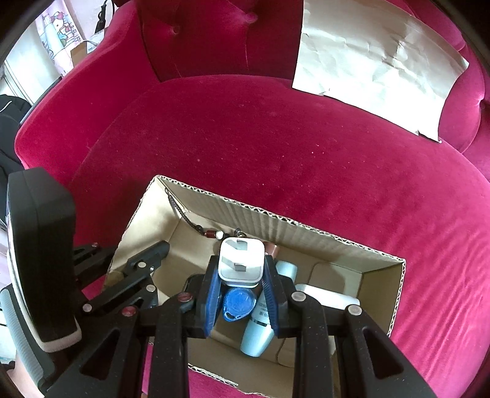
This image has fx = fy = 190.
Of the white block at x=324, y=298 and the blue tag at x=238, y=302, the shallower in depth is the white block.
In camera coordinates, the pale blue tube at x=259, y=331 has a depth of 127 mm.
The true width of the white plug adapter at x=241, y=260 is 27 mm.
